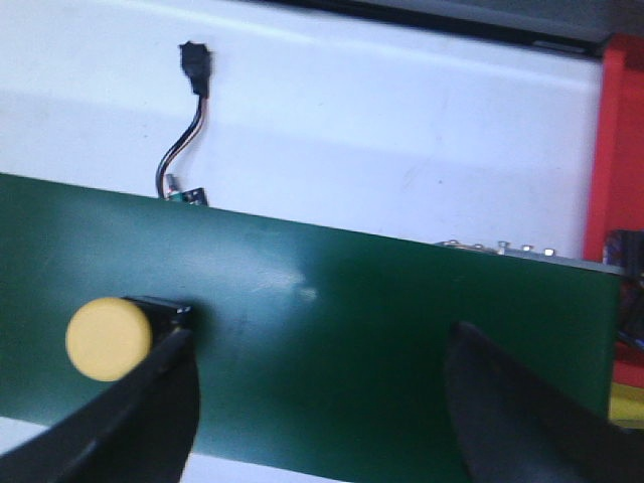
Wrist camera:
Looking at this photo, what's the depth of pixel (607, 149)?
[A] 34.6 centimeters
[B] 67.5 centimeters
[A]
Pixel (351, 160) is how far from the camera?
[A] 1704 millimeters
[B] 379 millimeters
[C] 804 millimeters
[B]
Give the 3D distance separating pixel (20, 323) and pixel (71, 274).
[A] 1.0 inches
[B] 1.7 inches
[B]
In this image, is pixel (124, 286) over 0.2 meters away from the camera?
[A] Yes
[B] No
[A]
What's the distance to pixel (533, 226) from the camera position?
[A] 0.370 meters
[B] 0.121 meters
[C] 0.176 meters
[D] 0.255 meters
[A]
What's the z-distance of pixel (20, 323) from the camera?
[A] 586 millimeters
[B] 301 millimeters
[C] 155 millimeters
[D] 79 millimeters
[B]
